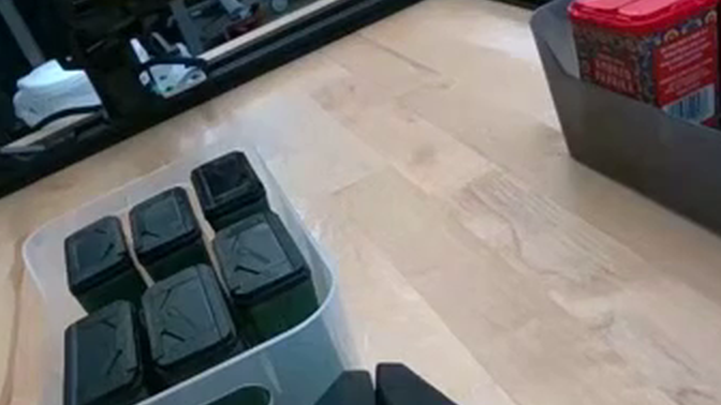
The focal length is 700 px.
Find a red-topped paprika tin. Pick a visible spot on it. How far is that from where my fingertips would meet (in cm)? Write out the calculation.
Where the fingertips would meet: pixel (379, 392), depth ~ 10.9 cm
Red-topped paprika tin: pixel (644, 18), depth ~ 32.2 cm
Ahead = object depth - fingertip depth = 32.2 - 10.9 = 21.3 cm
Right of the fingertips ~ 14.5 cm
Down from the fingertips ~ -13.8 cm
Straight-line distance = sqrt(ahead**2 + right**2 + down**2) = sqrt(21.3**2 + 14.5**2 + (-13.8)**2) = 29.2 cm
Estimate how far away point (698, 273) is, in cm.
30.3
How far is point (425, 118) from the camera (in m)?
0.52
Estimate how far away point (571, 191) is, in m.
0.38
